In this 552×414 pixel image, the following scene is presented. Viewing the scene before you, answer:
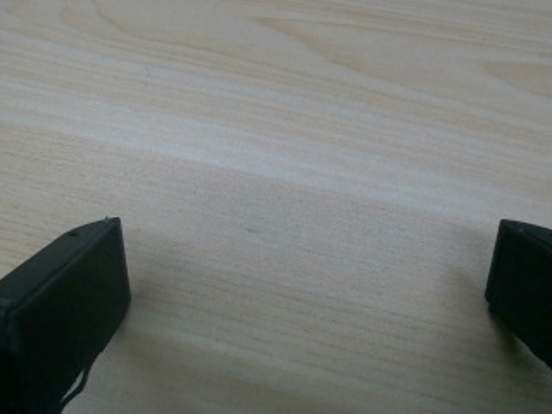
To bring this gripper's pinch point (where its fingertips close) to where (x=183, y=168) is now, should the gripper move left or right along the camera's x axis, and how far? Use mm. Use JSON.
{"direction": "left", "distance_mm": 37}

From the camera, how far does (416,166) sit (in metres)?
0.117

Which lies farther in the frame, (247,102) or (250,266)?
(247,102)

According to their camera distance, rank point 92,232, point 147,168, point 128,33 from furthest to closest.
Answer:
1. point 128,33
2. point 147,168
3. point 92,232

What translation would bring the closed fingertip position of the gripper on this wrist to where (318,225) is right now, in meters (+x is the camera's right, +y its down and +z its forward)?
(0.004, -0.001, -0.005)

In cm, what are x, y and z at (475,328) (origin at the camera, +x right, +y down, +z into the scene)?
(5.1, 3.1, 9.5)

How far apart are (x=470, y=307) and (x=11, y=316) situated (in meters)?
0.099

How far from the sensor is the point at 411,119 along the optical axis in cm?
12.5

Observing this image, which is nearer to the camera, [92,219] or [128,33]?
[92,219]

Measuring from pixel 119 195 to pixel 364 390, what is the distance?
0.085m

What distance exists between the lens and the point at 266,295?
0.323ft

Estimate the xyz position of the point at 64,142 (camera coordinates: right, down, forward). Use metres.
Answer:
(-0.068, -0.021, 0.120)

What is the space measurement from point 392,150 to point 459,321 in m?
0.054

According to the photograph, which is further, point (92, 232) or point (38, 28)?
point (38, 28)

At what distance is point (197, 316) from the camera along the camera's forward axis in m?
0.096

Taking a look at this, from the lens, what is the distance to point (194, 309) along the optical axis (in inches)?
3.80

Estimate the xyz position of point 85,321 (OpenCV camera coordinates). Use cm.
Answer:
(-3.5, 2.1, 6.7)

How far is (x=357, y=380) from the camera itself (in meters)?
0.089

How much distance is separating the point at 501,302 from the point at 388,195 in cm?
4.0

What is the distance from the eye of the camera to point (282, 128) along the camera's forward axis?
0.403ft

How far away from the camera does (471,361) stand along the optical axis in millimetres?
91

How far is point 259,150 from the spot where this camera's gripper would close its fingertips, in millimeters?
28

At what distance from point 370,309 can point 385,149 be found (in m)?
0.051

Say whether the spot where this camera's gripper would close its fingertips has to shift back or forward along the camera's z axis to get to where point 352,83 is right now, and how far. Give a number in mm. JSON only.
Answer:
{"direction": "forward", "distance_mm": 19}

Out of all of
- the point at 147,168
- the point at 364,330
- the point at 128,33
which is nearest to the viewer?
the point at 364,330

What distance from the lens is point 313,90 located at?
0.427 feet

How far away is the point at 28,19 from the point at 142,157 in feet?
0.283
